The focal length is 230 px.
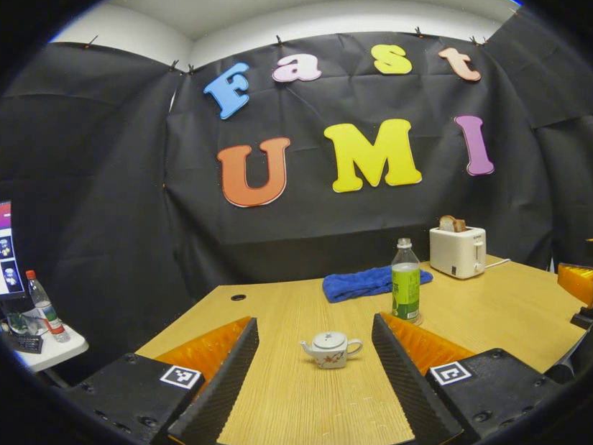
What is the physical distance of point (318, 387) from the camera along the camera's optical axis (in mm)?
254

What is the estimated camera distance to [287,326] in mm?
478

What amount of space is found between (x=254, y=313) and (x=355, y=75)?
3.576 feet

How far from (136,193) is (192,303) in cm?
58.4

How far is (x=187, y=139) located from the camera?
2.951 feet

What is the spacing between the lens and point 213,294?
29.84 inches

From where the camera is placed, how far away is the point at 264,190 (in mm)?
848

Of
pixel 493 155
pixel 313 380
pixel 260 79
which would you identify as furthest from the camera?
pixel 260 79

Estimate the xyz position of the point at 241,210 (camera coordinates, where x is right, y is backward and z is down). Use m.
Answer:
(-0.209, -0.860, -0.050)

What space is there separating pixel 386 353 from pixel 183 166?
3.351 ft

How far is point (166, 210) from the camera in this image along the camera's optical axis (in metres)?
0.887

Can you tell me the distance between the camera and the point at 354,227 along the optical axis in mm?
775

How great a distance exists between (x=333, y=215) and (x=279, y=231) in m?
0.206

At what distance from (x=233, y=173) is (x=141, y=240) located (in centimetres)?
47.8

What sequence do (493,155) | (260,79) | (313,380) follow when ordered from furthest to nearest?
(260,79), (493,155), (313,380)

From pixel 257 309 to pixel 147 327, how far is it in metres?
0.505

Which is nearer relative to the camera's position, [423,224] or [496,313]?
[496,313]

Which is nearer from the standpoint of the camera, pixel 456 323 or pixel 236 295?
pixel 456 323

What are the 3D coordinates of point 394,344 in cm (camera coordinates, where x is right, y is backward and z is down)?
(5.0, -9.6, 7.2)

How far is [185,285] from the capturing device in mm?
891

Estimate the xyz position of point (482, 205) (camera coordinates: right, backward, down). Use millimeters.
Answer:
(722, -680, -82)

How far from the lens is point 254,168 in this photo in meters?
0.864

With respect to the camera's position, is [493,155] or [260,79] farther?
[260,79]
